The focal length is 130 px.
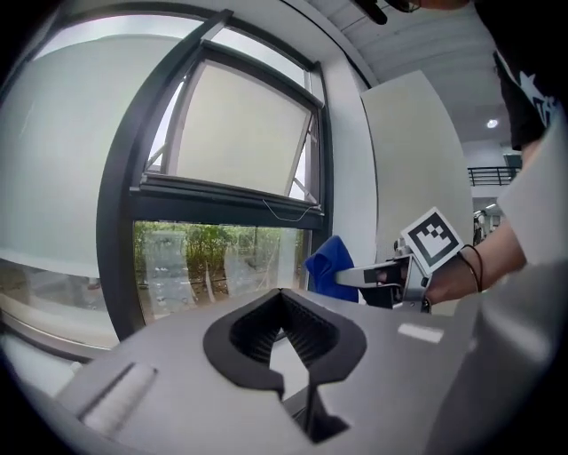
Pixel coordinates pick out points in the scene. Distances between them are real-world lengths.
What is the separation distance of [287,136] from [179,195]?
0.769 metres

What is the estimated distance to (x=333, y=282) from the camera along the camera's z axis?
212 millimetres

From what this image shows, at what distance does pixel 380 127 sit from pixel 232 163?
0.814 meters

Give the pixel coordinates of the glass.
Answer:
(214, 258)

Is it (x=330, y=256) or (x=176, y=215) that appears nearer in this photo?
(x=330, y=256)

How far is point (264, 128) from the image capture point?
0.711 meters

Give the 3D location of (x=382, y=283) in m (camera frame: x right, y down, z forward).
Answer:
(0.143, 0.083, 0.155)

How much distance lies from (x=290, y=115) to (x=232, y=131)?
0.442m

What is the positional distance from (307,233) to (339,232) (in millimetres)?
197

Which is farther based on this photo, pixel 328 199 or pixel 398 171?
pixel 328 199

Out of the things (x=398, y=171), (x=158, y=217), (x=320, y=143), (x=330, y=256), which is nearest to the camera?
(x=330, y=256)

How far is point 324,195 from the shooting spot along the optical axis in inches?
29.47

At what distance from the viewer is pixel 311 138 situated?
81.2 centimetres

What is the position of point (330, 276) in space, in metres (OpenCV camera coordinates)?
(0.082, 0.086, 0.211)

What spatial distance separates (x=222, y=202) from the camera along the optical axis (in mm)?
433

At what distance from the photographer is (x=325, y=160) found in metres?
0.754

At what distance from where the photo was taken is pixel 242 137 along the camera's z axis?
65.8 cm

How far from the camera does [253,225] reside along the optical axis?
51.8cm

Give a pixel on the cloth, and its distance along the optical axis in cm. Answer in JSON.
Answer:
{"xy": [329, 266], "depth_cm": 20.7}
